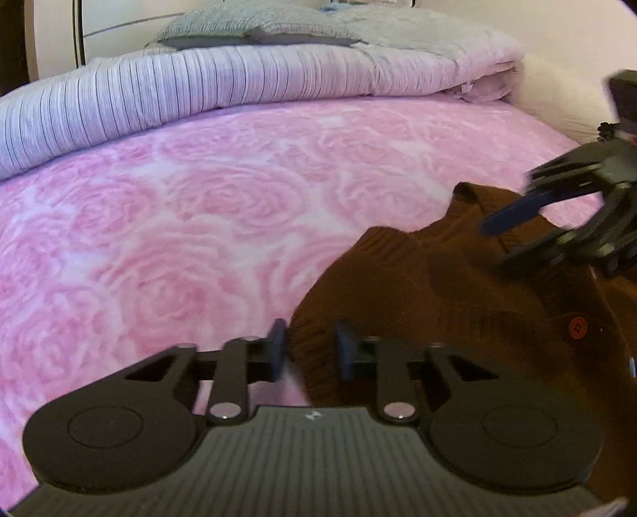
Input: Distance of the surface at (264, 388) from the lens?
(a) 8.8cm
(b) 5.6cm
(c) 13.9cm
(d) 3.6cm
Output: (c) 13.9cm
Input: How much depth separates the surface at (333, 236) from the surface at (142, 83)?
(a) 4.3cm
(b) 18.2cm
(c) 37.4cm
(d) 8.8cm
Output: (d) 8.8cm
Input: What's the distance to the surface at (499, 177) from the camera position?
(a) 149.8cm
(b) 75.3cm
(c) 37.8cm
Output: (c) 37.8cm
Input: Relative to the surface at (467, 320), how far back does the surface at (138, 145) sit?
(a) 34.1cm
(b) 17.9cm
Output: (b) 17.9cm
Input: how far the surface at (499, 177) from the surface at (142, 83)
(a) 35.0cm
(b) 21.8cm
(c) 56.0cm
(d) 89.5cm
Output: (c) 56.0cm
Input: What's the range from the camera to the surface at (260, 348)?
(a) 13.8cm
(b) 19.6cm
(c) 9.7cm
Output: (c) 9.7cm
